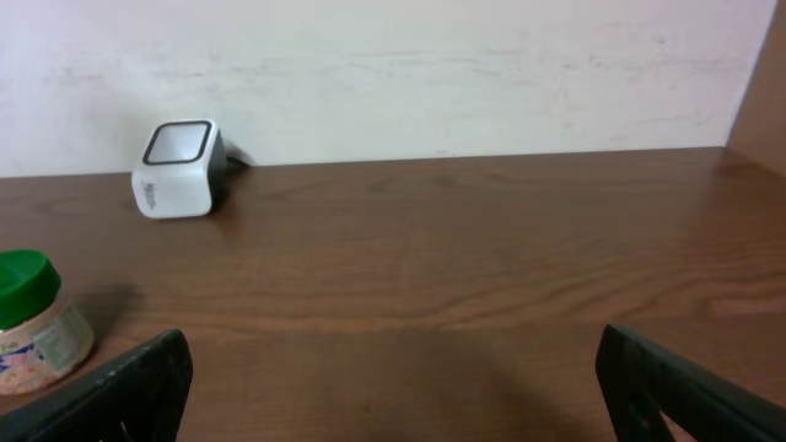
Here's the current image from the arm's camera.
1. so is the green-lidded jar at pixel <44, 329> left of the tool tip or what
Yes
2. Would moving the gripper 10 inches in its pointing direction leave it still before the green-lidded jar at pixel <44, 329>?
No
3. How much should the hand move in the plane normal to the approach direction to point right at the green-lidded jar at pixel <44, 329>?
9.1 inches to the left, 4.2 inches down
